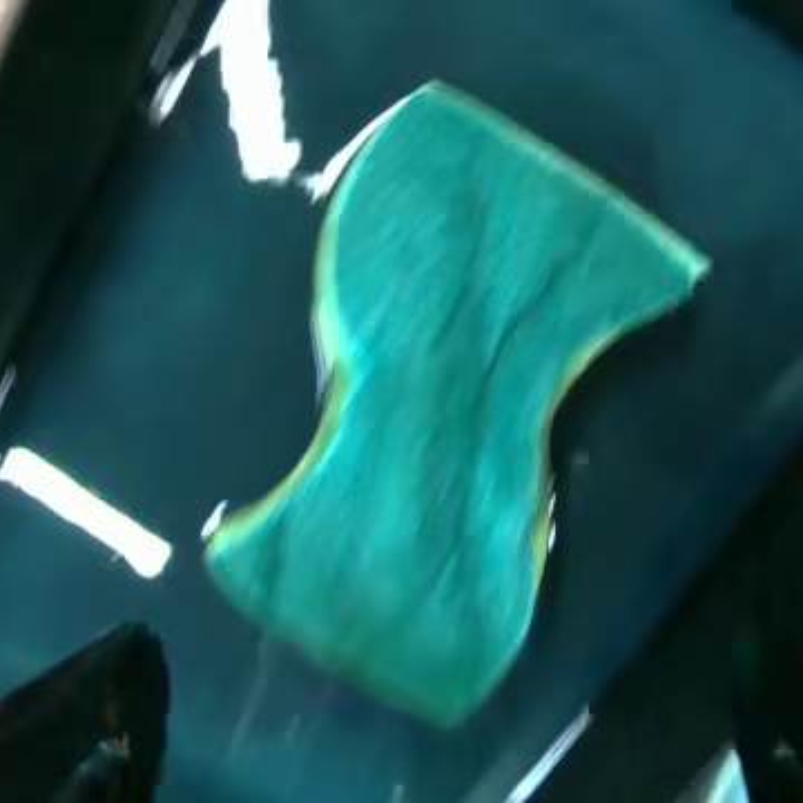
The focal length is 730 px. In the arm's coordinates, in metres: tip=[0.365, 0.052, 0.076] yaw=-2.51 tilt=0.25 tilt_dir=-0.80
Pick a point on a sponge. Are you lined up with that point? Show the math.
Sponge: pixel (447, 382)
Going straight down, the gripper lands at: (452, 515)
Error right in the image ≈ -0.002 m
Error up in the image ≈ 0.028 m
Image right, in the arm's axes = (cos(yaw), sin(yaw)) = (cos(-2.51), sin(-2.51)) = (-0.807, -0.590)
Image up, in the arm's axes = (-sin(yaw), cos(yaw)) = (0.590, -0.807)
Move = error right × image right + error up × image up = -0.002 × (-0.807, -0.590) + 0.028 × (0.590, -0.807) = (0.018, -0.021) m
Target = tip + move = (0.365, 0.052) + (0.018, -0.021) = (0.383, 0.031) m
Distance to move = √(0.018² + (-0.021)²) = 0.028 m
Lined up (within 0.02 m)? 0.028 ≥ 0.02, so no
